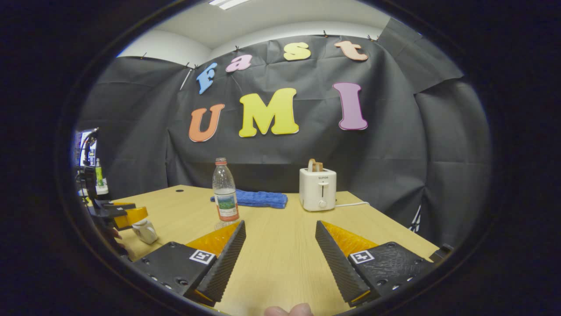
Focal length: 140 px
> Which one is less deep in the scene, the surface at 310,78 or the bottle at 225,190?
the bottle at 225,190
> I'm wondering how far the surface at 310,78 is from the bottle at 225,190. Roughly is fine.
81 centimeters
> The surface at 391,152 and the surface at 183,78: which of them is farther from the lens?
the surface at 183,78
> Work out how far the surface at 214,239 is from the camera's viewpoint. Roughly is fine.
10 centimeters
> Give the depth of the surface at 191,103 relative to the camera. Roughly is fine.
97 centimeters
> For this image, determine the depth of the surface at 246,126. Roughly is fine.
80 centimeters
